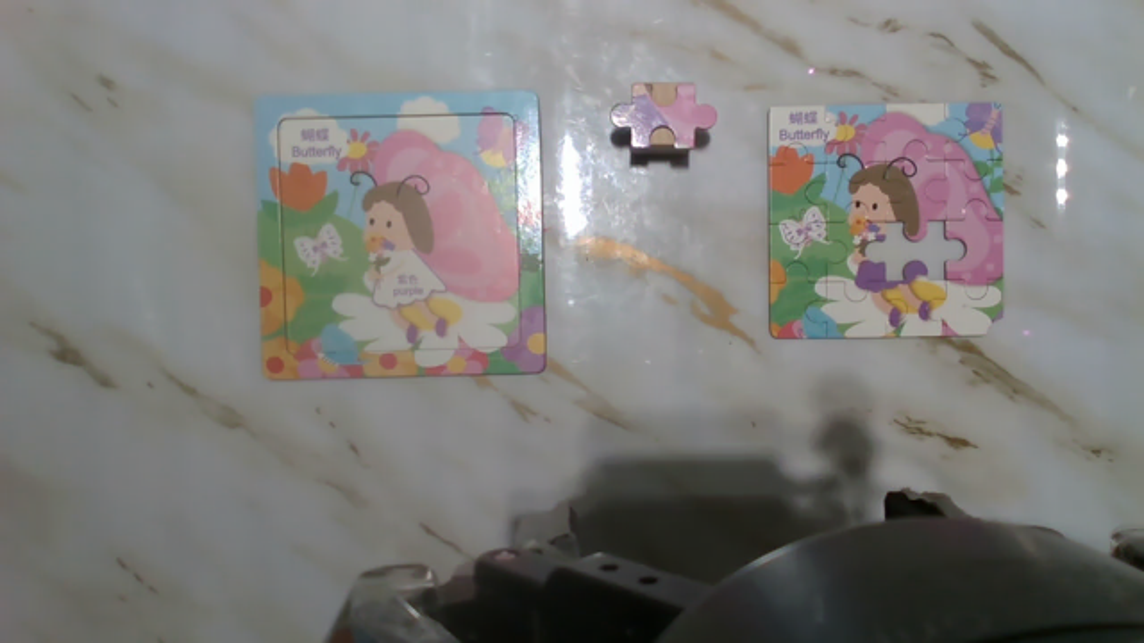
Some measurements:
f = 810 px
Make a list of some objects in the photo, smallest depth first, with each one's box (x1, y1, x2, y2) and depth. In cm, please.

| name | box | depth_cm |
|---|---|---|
| pink puzzle piece | [611, 82, 717, 150] | 39.4 |
| square butterfly jigsaw puzzle | [256, 91, 547, 380] | 42.3 |
| square puzzle tray | [769, 104, 1005, 339] | 42.3 |

